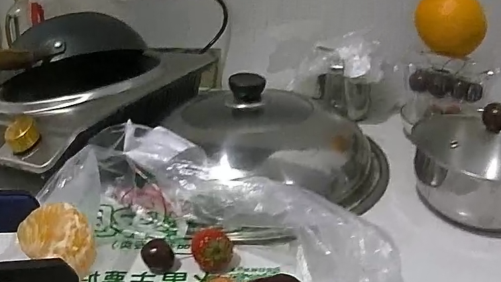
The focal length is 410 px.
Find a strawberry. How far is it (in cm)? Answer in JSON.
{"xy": [212, 247], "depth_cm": 30.9}
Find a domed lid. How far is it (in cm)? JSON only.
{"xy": [274, 144], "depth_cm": 39.9}
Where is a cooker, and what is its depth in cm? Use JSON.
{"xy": [68, 68], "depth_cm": 53.0}
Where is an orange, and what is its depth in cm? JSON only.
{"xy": [450, 20], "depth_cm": 42.5}
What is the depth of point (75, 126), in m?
0.403
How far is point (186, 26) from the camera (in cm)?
72.8
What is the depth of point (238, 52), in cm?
72.0
